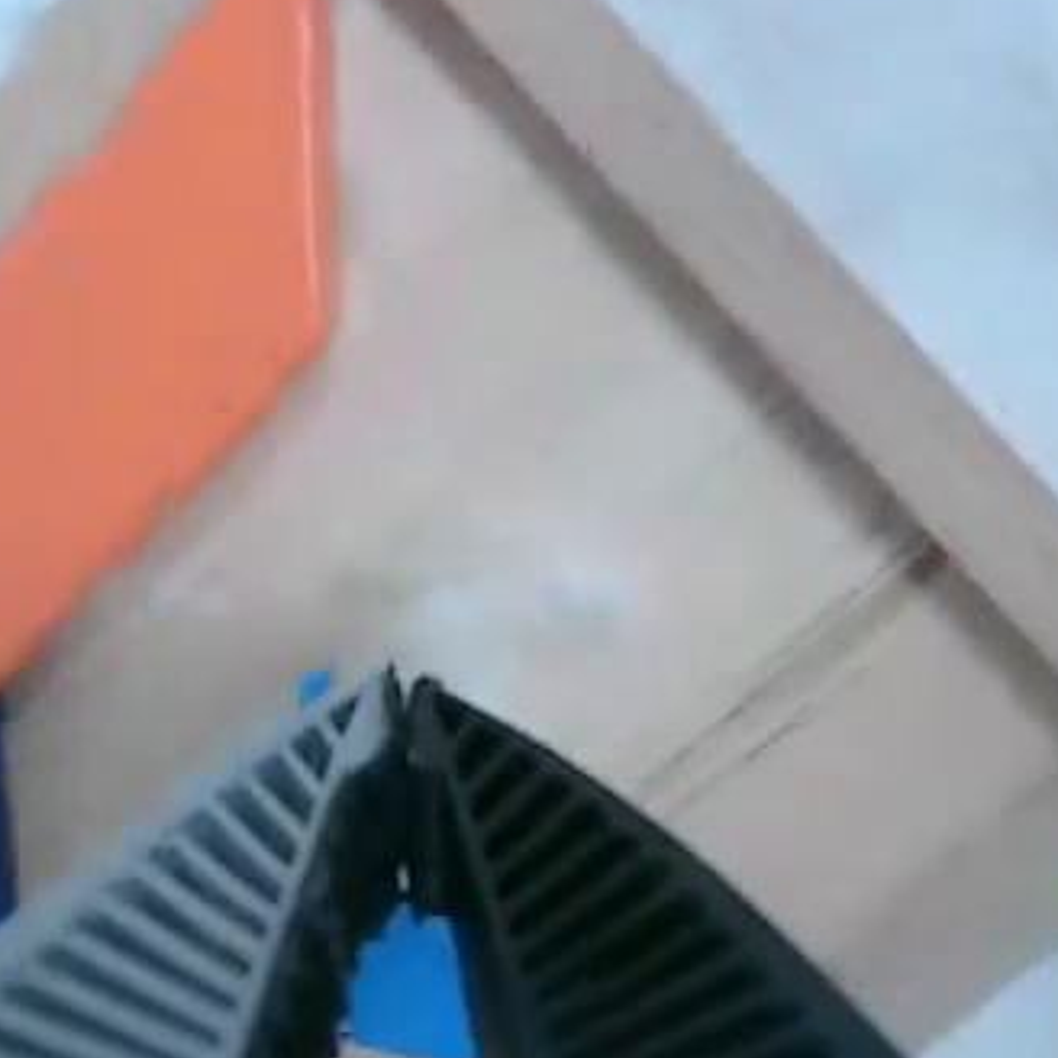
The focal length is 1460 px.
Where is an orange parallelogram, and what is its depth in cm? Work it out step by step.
Location: (137, 327)
Edges: (32, 214), (262, 412)
Size in pixels = sqrt((262 - 32)**2 + (412 - 214)**2) = 303 px
Actual size ~ 2.5 cm
Depth = focal length * actual size / size in pixels = 1460 * 2.5 / 303 = 12.0 cm
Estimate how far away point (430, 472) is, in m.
0.129
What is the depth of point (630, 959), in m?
0.096
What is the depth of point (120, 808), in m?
0.139
